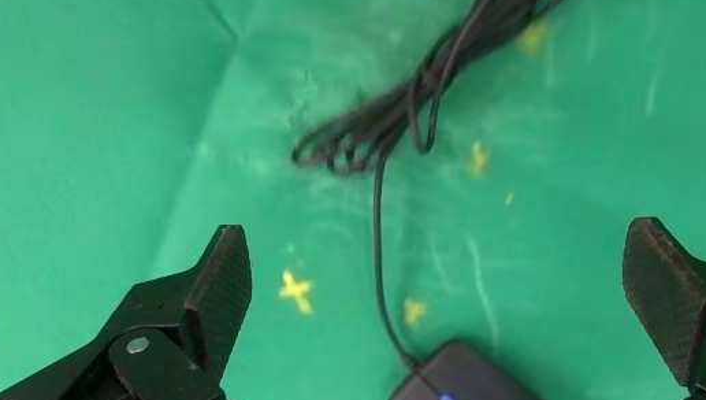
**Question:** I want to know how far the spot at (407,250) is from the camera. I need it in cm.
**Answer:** 27.4

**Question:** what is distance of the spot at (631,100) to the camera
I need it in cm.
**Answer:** 27.4

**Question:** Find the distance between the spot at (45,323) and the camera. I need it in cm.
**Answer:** 25.1

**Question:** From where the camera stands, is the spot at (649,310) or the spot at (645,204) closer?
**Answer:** spot at (649,310)

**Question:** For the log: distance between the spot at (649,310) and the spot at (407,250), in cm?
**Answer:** 14.8

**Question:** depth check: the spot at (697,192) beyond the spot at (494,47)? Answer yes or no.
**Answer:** Yes.

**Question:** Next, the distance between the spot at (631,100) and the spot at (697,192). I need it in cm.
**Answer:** 6.9

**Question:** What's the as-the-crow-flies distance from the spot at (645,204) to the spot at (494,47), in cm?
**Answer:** 12.0

